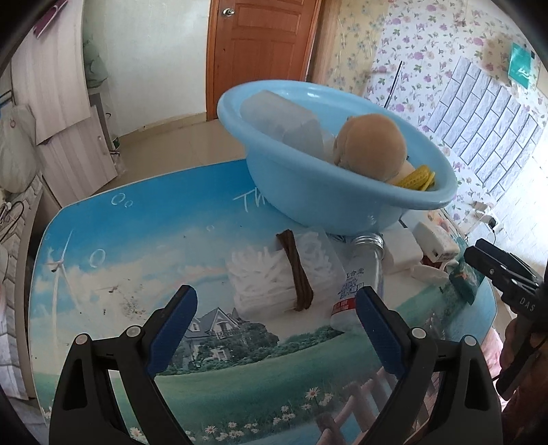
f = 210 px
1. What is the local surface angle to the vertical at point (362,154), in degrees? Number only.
25
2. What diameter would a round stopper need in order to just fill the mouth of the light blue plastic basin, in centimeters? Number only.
24
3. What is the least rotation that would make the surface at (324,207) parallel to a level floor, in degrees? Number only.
72
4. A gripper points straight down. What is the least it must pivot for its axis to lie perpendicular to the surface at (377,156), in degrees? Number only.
78
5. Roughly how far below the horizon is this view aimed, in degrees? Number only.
49
